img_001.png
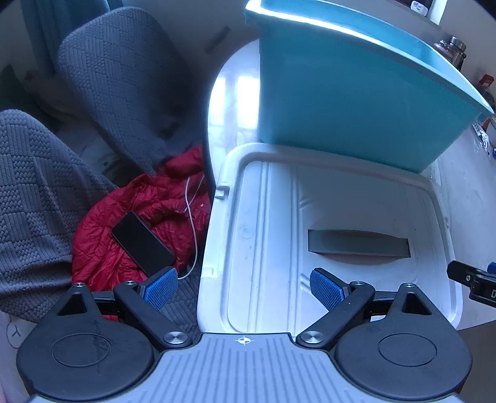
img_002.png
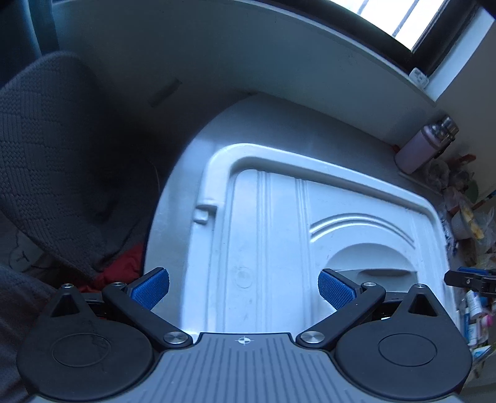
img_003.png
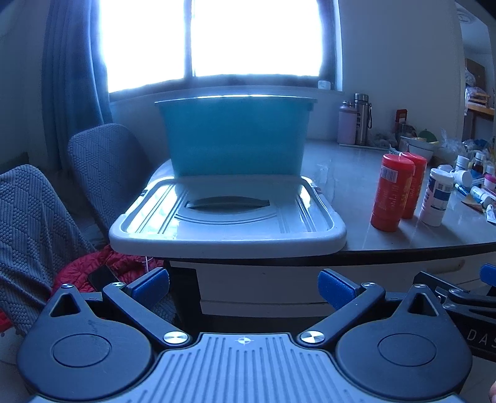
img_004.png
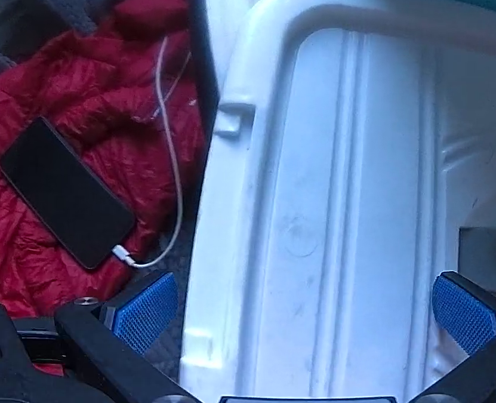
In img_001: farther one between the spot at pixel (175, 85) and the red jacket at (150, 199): The spot at pixel (175, 85)
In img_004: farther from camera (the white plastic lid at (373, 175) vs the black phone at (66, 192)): The black phone
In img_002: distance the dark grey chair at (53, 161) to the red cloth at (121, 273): 31.6 cm
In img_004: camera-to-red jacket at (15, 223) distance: 44.5 cm
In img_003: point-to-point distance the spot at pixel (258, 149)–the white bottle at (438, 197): 33.8 cm
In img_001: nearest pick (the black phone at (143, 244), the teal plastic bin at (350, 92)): The teal plastic bin
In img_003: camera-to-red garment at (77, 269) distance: 53.1 cm
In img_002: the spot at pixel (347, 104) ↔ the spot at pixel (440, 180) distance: 46.1 cm
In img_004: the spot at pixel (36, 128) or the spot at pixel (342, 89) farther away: The spot at pixel (36, 128)
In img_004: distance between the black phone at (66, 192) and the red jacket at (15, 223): 6.8 cm
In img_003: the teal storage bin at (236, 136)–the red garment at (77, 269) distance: 57.1 cm
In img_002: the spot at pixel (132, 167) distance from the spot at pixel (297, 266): 67.5 cm
